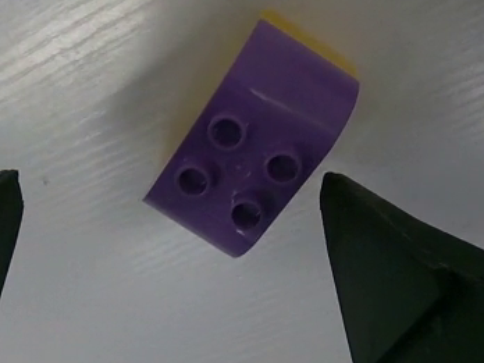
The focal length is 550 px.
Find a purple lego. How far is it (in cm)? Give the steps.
Location: (276, 117)
Edge pixels: (198, 234), (315, 53)
Span in the image = √((315 − 198)² + (234 − 53)²) = 216 px
Physical span ≈ 5.6 cm
Depth = focal length × physical span ÷ span in the image = 550 × 5.6 ÷ 216 = 14.3 cm
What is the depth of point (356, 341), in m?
0.12
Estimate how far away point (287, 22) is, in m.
0.16
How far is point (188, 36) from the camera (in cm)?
16.8
